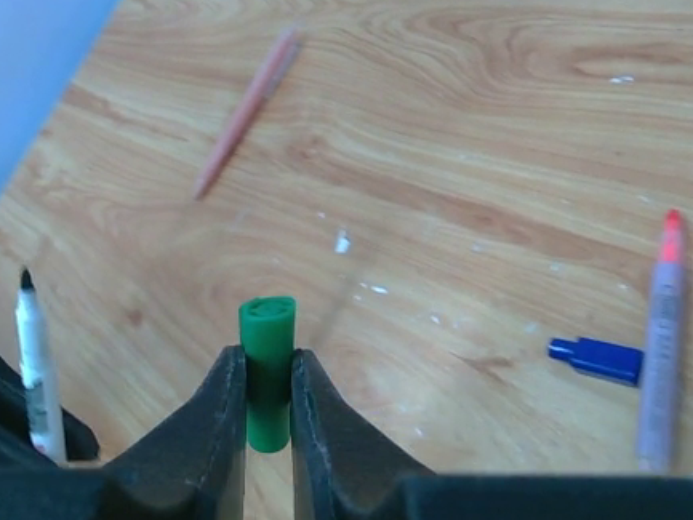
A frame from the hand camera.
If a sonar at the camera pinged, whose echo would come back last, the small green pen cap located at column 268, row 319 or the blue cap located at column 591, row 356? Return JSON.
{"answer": "the blue cap"}
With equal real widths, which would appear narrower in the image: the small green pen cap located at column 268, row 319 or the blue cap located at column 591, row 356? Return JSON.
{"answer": "the blue cap"}
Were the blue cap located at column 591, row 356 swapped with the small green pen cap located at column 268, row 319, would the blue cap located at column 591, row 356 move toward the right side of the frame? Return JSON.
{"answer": "no"}
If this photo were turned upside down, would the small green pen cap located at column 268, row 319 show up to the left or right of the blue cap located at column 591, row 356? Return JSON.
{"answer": "right"}
